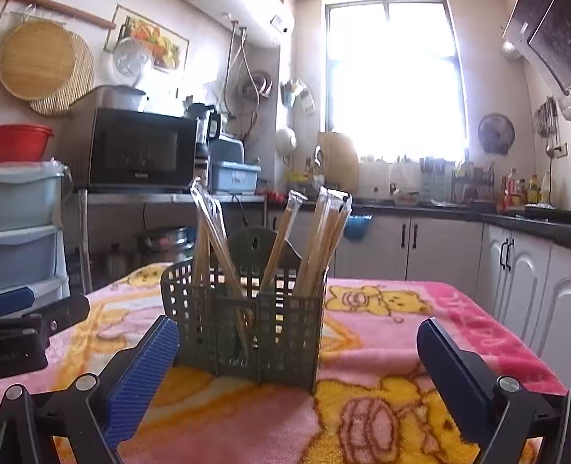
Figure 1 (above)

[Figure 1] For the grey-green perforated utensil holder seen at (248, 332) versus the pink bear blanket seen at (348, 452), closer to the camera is the pink bear blanket.
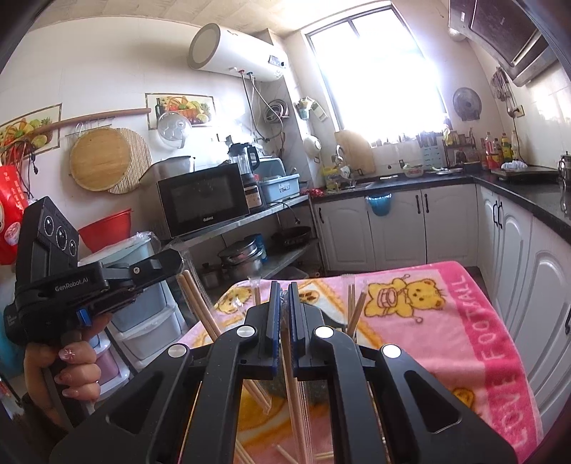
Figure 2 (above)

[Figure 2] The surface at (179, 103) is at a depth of 1.21 m.
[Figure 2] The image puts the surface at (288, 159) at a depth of 1.98 m.
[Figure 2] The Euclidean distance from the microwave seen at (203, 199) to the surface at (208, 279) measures 0.51 m.
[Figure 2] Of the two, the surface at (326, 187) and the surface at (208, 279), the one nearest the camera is the surface at (208, 279).
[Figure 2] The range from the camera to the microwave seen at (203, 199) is 0.92 m.
